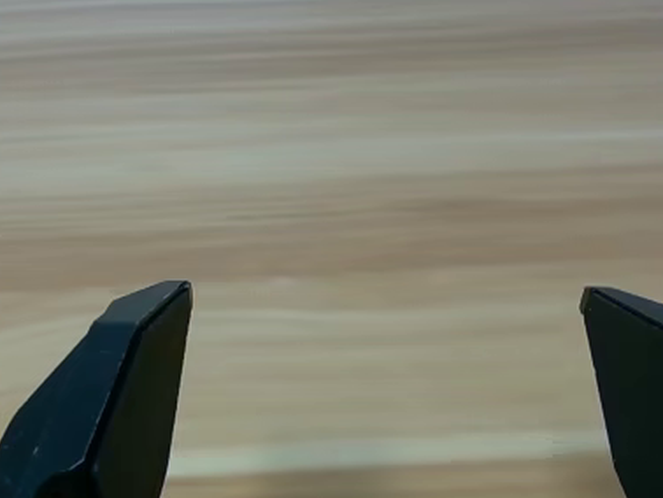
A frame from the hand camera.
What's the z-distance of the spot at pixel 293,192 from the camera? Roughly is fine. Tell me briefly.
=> It's 0.27 metres away.
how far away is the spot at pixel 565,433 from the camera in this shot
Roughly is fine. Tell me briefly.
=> Around 0.18 metres.
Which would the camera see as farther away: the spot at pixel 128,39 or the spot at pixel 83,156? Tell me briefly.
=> The spot at pixel 128,39, by depth.
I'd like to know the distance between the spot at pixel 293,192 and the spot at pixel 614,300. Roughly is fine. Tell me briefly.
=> Best guess: 0.17 metres.
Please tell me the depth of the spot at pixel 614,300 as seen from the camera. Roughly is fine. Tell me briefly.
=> 0.12 metres from the camera.
